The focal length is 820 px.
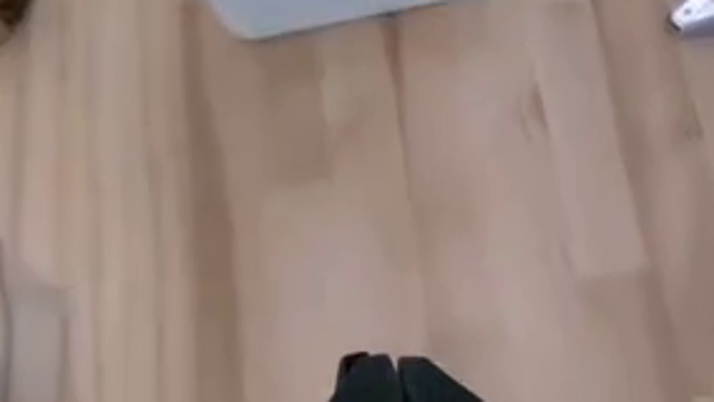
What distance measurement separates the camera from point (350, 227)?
0.510 m

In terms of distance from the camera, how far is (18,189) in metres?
0.538

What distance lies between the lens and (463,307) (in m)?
0.485

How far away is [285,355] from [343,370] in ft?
0.119

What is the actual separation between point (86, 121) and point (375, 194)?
8.09 inches

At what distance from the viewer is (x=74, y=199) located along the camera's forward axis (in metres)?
0.531

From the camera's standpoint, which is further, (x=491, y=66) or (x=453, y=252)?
(x=491, y=66)

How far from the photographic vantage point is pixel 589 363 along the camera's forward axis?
1.535 feet

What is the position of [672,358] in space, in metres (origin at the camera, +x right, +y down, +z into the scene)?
(0.180, 0.090, 0.466)

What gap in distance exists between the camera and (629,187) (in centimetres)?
50.6

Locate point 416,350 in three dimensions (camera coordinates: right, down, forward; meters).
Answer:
(0.034, 0.089, 0.477)

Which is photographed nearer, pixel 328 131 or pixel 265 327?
pixel 265 327

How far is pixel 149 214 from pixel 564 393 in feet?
0.914

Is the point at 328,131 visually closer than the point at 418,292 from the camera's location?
No

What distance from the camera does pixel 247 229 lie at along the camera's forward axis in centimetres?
51.4

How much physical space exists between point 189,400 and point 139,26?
269mm

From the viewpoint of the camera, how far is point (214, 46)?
1.864 feet

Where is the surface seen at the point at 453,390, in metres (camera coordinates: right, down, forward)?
(0.011, 0.022, 0.093)

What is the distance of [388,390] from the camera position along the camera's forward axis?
0.093 metres

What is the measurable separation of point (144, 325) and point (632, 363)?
291 millimetres

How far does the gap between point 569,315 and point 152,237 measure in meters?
0.262
